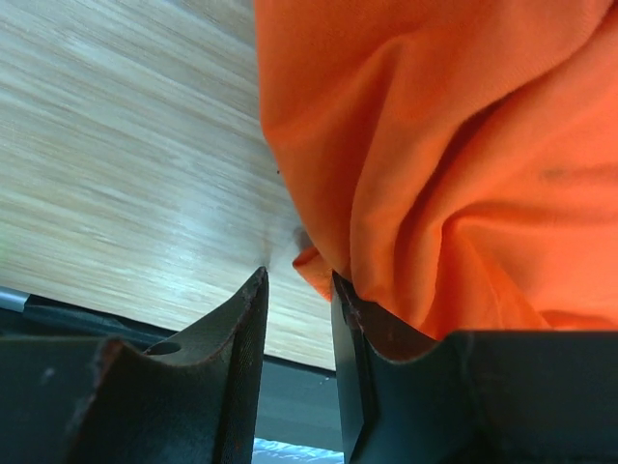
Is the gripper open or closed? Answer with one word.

Open

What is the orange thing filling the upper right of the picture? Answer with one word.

Cloth

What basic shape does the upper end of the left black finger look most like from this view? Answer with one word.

Triangle

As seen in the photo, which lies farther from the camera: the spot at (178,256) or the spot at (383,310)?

Comparing the spot at (383,310) and the spot at (178,256), the more distant object is the spot at (178,256).

